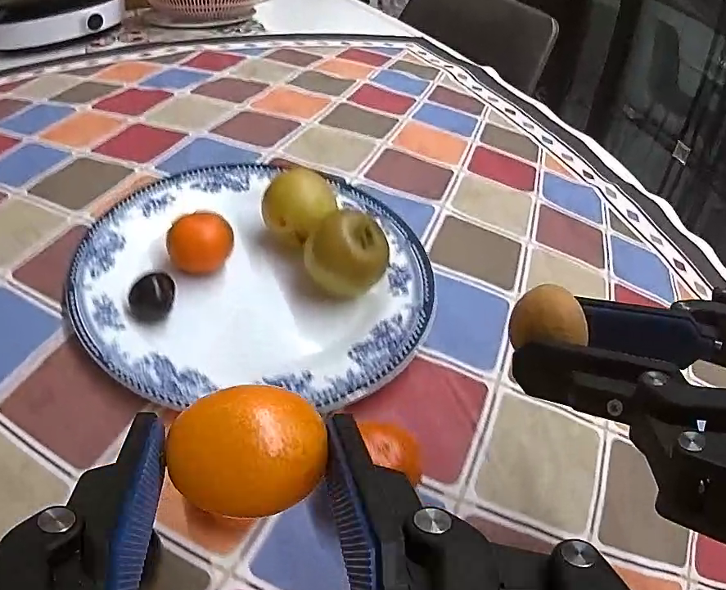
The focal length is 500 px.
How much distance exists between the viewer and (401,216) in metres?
0.371

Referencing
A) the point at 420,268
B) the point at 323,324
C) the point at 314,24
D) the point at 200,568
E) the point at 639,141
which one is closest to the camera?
the point at 200,568

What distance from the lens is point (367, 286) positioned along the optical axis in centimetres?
28.2

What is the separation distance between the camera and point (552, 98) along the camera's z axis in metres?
1.658

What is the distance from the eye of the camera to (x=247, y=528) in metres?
0.190

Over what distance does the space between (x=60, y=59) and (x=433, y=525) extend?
74.1cm

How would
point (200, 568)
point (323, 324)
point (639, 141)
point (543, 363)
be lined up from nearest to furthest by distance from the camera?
point (543, 363) < point (200, 568) < point (323, 324) < point (639, 141)

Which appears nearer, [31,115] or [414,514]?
[414,514]

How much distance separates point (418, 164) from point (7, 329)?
1.148ft

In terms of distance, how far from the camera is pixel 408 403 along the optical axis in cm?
25.2

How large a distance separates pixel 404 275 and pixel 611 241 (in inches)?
8.99

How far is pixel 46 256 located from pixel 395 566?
0.304 metres

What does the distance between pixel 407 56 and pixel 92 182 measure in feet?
1.711

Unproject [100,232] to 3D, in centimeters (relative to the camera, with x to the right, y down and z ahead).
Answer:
(-16.5, -4.1, 28.6)

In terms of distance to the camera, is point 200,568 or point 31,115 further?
point 31,115

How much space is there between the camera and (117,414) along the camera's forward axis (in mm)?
214

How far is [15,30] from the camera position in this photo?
1.738 ft

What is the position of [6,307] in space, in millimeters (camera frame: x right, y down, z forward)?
(-209, 7, 244)

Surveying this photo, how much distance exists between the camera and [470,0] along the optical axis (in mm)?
805

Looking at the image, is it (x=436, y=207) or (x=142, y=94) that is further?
(x=142, y=94)

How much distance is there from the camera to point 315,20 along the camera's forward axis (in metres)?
0.792

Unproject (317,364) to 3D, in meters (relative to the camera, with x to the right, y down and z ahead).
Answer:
(-0.023, 0.035, 0.250)

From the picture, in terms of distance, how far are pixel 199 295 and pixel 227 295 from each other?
16mm
